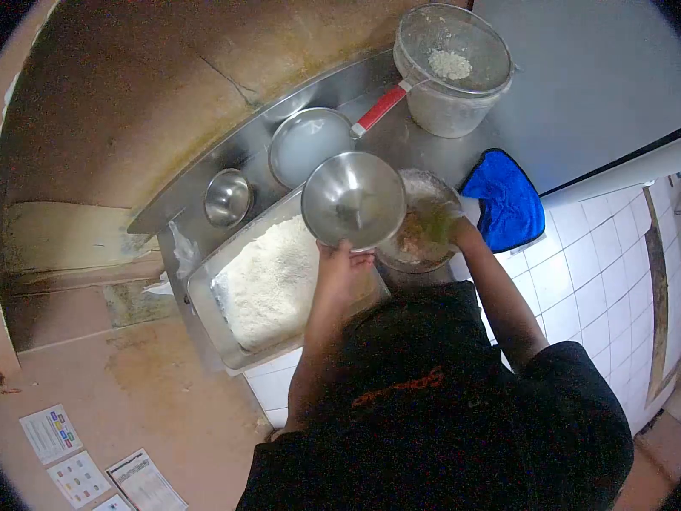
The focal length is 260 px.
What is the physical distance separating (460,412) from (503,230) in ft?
1.429

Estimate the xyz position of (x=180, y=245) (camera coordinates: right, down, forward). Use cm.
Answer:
(-55.0, -3.4, 77.8)

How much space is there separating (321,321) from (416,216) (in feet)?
1.038

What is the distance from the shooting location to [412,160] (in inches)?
24.88

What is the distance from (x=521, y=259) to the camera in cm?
128.5

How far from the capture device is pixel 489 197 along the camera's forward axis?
22.18 inches

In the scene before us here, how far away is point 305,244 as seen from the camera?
69.0cm

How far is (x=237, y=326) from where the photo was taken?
2.485 feet

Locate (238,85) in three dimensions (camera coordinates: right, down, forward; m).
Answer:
(-0.226, -0.373, 0.454)

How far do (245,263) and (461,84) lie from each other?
726 millimetres

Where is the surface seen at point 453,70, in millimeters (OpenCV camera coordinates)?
(237, -394, 415)

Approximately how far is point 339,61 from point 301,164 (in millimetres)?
279

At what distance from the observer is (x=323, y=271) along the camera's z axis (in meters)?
0.435

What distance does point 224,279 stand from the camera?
0.766 m

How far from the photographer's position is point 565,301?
121.2 cm

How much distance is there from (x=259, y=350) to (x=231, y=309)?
6.00 inches

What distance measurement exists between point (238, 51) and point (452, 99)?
1.378 feet

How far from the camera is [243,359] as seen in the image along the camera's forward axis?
0.701m
